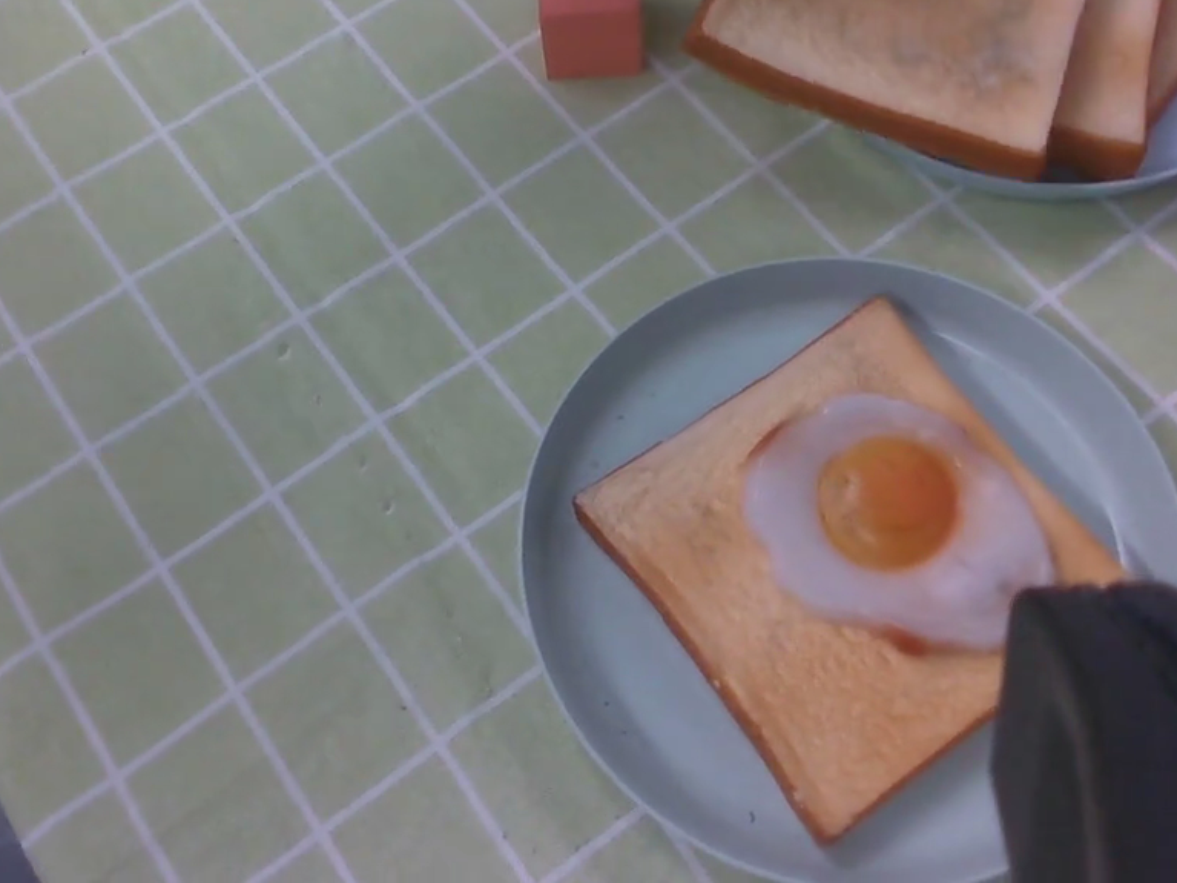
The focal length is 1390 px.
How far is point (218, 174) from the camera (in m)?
0.49
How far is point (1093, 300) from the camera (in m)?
0.45
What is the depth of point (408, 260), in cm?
47.1
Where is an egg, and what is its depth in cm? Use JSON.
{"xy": [895, 515], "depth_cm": 38.7}
